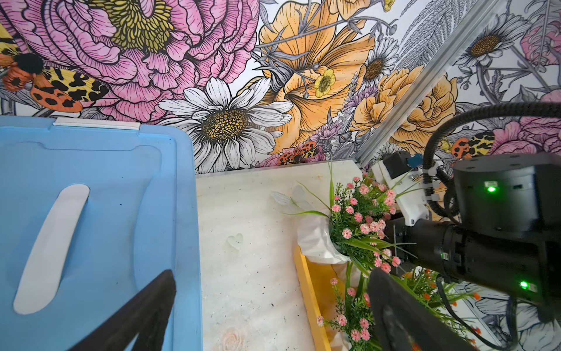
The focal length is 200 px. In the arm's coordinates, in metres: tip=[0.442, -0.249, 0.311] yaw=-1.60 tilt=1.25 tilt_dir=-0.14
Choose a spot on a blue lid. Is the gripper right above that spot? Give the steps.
Blue lid: pixel (135, 238)
Going straight down, the gripper lands at: (215, 342)
Offset right in the image: about -0.110 m
Offset up in the image: about 0.064 m
Image right, in the arm's axes = (cos(yaw), sin(yaw)) = (cos(-1.60), sin(-1.60)) = (-0.029, -1.000)
Image up, in the arm's axes = (-sin(yaw), cos(yaw)) = (1.000, -0.029)
Move = offset right * image right + offset up * image up = -0.110 * (-0.029, -1.000) + 0.064 * (1.000, -0.029) = (0.067, 0.108) m
Goal = tip + move = (0.442, -0.249) + (0.067, 0.108) = (0.509, -0.141) m
Length of the move = sqrt(0.067^2 + 0.108^2) = 0.127 m
Lined up (within 0.02 m)? 0.127 >= 0.02, so no
